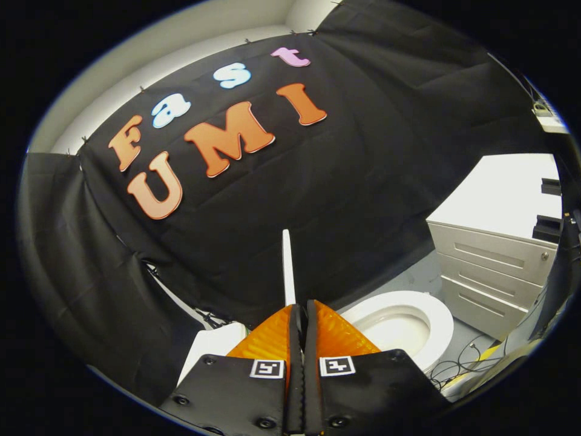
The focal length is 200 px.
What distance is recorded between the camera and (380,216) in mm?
1101

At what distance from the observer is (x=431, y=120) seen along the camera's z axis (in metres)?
0.83

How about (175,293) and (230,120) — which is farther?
(175,293)

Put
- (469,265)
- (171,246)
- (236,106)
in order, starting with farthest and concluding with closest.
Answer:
(171,246) > (236,106) > (469,265)

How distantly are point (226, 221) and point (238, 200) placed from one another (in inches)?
5.55

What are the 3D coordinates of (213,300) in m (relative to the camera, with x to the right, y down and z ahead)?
(-0.558, 0.658, 1.222)

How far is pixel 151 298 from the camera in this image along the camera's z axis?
2.891ft

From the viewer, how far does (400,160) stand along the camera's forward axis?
1012 millimetres

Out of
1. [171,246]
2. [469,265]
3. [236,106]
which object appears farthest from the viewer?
[171,246]

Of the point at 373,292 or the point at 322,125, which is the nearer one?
the point at 322,125

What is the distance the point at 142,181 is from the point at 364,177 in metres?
1.27

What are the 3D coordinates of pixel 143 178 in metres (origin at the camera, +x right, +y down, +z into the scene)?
(-0.840, -0.264, 0.884)

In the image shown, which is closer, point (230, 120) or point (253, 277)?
point (230, 120)

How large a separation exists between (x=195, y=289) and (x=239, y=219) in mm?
704

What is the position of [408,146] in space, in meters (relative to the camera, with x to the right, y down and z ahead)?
(0.712, -0.516, 0.984)

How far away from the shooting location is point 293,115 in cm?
92.4

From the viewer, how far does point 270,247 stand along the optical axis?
1083 mm

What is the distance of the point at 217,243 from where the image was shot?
3.438 ft

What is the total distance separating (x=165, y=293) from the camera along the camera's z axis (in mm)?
1052

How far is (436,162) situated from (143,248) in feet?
6.52

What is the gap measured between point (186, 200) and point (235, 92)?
73.9 cm

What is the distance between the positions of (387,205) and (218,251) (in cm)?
104.0

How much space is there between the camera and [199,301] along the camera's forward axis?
1.20 m
